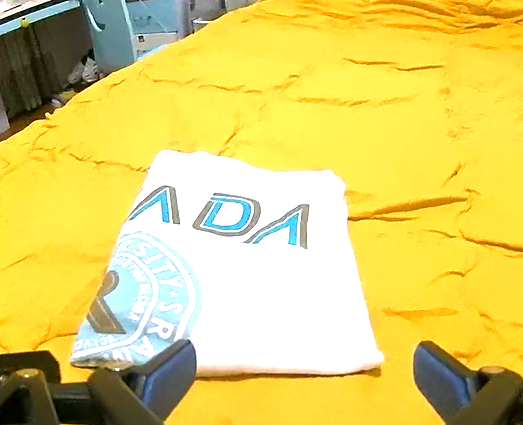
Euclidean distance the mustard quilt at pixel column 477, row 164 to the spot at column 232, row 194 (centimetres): 40.9
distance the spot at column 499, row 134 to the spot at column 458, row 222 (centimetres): 33.7
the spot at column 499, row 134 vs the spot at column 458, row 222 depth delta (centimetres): 20.6
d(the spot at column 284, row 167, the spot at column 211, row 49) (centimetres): 64.2
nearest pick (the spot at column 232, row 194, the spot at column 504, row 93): spot at column 232, row 194
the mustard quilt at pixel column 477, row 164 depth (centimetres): 62.3
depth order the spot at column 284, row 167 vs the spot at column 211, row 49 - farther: spot at column 211, row 49
